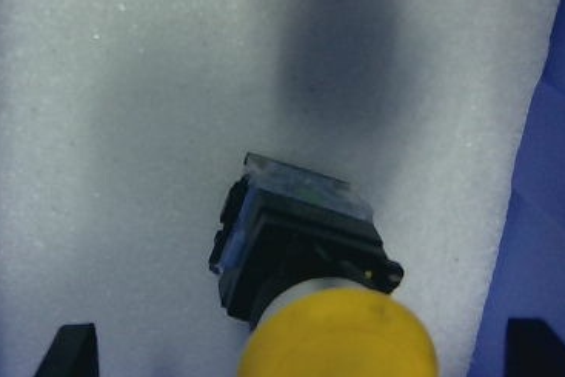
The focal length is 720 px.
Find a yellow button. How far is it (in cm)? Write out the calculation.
Pixel: (337, 374)
Endpoints: (239, 371), (436, 371)
Span in the image = 436 - 239 = 197 px
Actual span ≈ 4.0 cm
Depth = focal length · actual span / span in the image = 720 · 4.0 / 197 = 14.6 cm
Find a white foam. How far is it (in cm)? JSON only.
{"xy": [130, 36], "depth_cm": 21.1}
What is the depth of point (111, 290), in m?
0.233
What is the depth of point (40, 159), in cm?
21.9
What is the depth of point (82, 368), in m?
0.128
